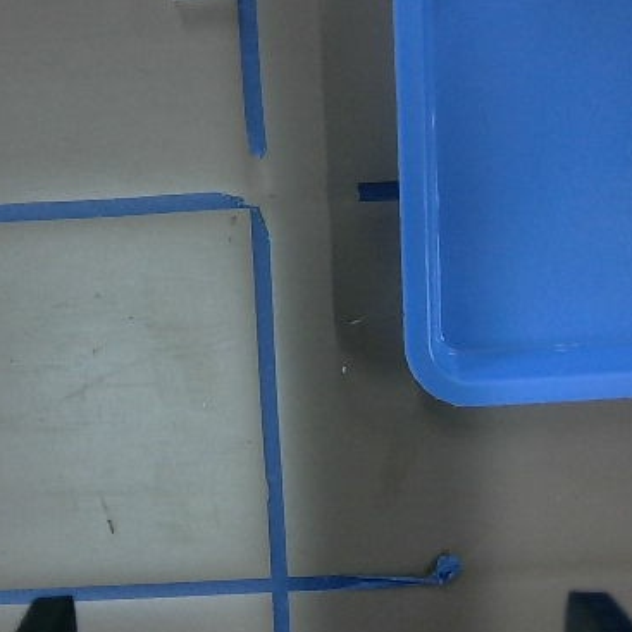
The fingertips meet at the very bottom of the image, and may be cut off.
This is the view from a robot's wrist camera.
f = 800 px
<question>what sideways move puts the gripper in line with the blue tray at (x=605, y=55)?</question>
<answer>Looks like 6.7 inches to the right.</answer>
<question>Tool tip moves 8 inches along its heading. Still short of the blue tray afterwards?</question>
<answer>Yep.</answer>
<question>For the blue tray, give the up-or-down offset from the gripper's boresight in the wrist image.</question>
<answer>The blue tray is 6.5 inches up.</answer>
